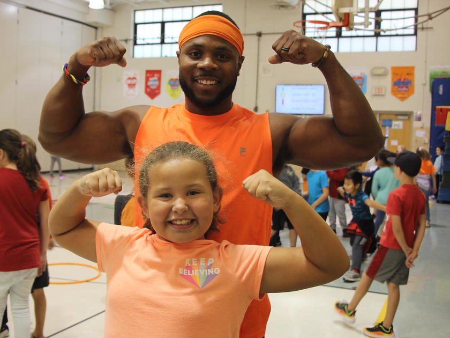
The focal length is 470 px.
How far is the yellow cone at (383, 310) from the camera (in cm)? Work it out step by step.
Edge pixels: (387, 298), (375, 324)
True size ≈ 25.5 cm
Size in pixels = √((387 - 375)² + (324 - 298)²) = 29 px
Distance from the camera = focal length · true size / size in pixels = 470 · 25.5 / 29 = 413.3 cm
